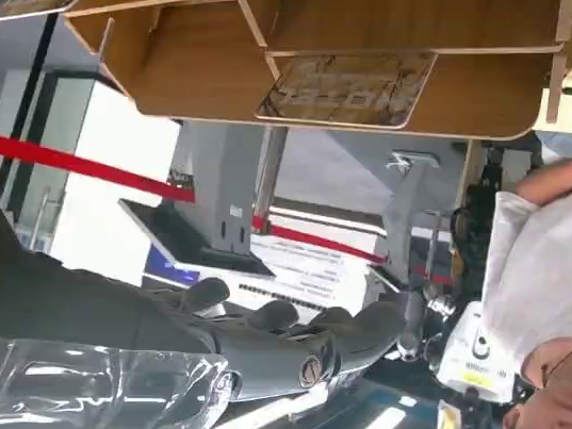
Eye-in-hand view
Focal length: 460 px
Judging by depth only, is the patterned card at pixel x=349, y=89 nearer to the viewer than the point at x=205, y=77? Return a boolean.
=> true
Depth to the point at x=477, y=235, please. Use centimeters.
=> 192.7 centimeters or so.
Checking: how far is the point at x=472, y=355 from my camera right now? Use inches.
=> 71.7 inches.
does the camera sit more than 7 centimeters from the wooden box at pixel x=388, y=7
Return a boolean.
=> true
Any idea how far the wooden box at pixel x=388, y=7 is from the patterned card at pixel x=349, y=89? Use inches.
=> It's about 1.4 inches.
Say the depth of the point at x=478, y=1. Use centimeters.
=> It's 14.4 centimeters away.
